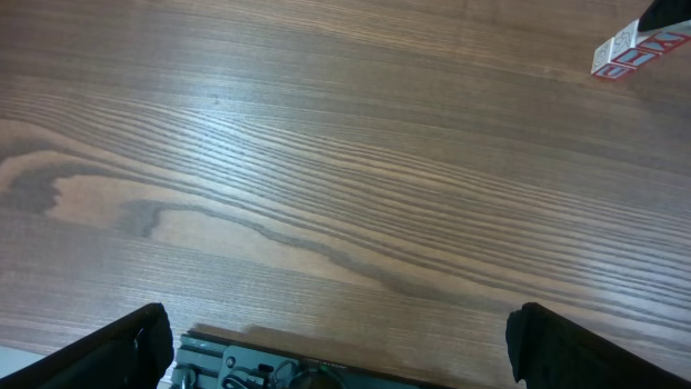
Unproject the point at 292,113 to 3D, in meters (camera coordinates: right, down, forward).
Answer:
(-0.060, -0.091, 0.409)

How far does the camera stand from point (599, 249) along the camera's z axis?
1.249ft

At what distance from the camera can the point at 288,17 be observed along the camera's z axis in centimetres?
42.2

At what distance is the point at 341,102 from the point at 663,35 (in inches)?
12.01

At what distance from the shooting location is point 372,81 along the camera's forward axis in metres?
0.410

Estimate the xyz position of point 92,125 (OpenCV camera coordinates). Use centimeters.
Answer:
(-29.5, -8.1, 41.7)

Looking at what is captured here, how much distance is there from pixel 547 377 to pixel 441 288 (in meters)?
0.310

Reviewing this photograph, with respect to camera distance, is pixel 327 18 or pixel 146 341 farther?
pixel 327 18

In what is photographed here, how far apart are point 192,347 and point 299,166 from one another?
0.733 ft

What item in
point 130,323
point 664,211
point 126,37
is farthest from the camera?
point 126,37

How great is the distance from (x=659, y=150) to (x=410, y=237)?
0.950 ft

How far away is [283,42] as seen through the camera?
1.374 feet

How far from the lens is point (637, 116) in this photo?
395 millimetres

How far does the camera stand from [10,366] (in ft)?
1.283

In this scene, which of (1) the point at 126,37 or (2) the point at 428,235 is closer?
(2) the point at 428,235

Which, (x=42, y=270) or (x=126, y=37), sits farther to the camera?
(x=126, y=37)

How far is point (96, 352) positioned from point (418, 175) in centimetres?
35.6

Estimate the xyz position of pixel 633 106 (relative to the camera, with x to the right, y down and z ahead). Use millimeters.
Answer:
(321, -98, 397)

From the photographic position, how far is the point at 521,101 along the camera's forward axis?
40.2cm

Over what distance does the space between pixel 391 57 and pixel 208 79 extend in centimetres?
21.3

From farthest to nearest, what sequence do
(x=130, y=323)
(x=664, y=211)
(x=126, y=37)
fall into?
(x=126, y=37), (x=664, y=211), (x=130, y=323)

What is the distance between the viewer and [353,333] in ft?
1.258

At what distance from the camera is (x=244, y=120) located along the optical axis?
1.347ft
